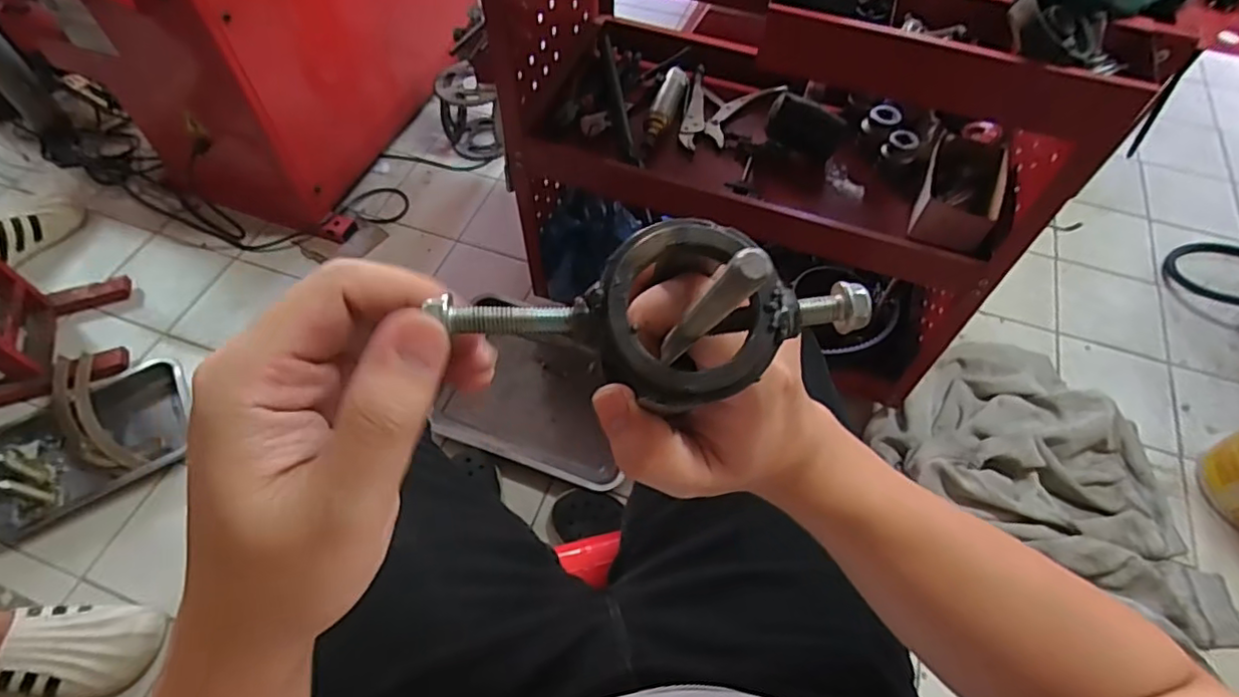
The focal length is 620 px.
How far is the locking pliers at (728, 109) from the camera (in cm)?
93.5
